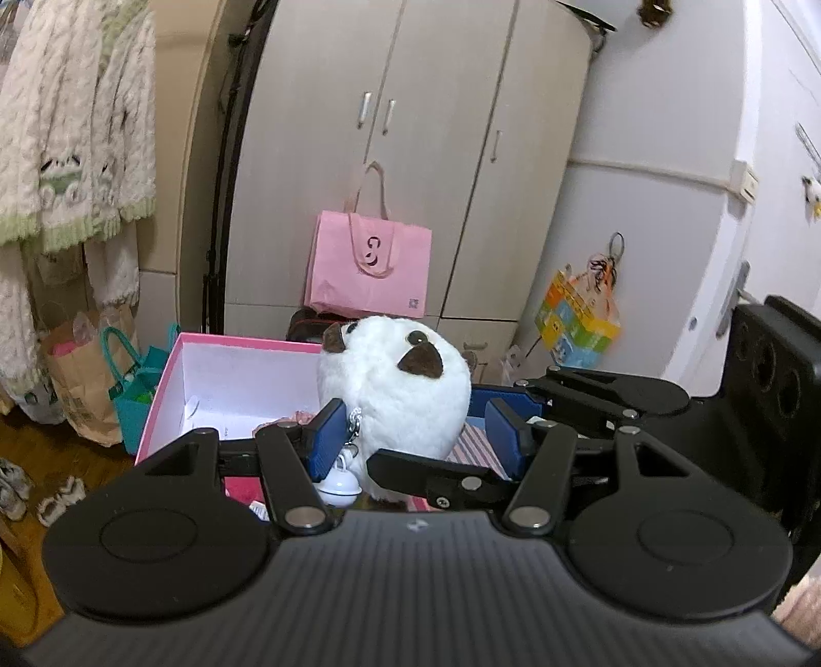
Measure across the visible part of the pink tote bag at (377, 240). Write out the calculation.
Actual size ≈ 31.8 cm
Endpoints: (315, 235), (431, 246)
Apparent size = √((431 - 315)² + (246 - 235)²) = 117 px
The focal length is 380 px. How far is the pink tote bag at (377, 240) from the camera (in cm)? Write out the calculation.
Depth = focal length · actual size / apparent size = 380 · 31.8 / 117 = 103.3 cm
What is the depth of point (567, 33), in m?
0.974
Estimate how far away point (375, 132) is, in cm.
95.8
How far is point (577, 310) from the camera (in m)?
1.010
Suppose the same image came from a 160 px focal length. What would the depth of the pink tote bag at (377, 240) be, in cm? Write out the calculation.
Depth = focal length · actual size / apparent size = 160 · 31.8 / 117 = 43.5 cm
